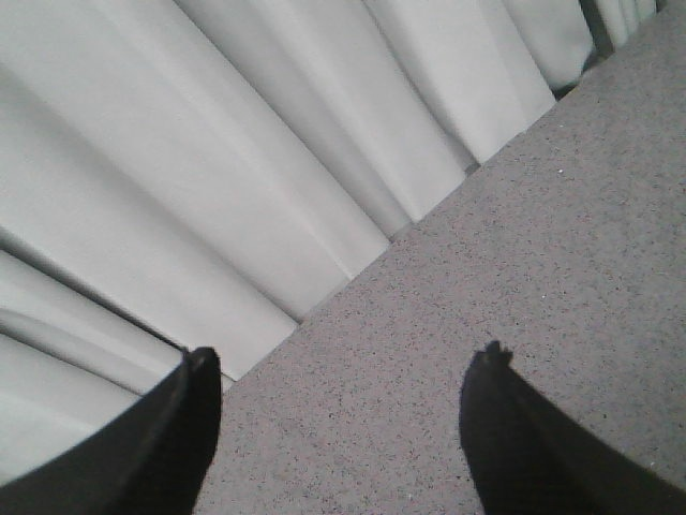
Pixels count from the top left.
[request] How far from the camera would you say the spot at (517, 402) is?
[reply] 0.089 m
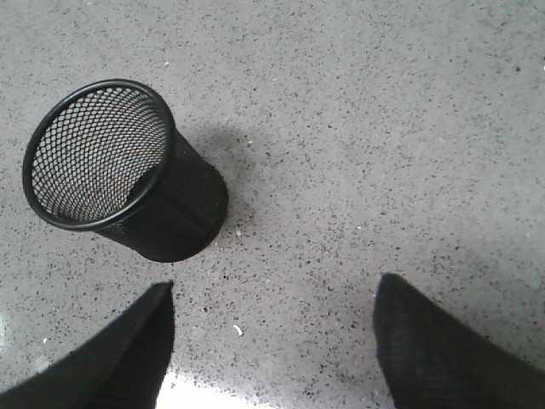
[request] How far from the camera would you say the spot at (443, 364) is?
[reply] 0.074 m
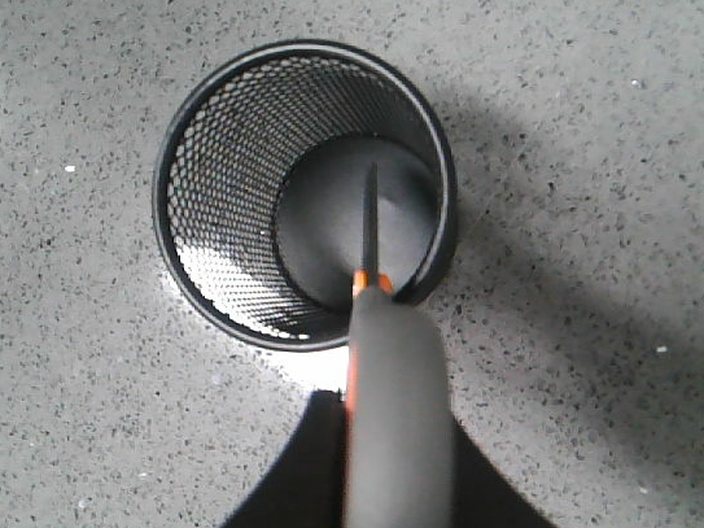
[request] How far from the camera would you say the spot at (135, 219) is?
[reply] 0.298 m
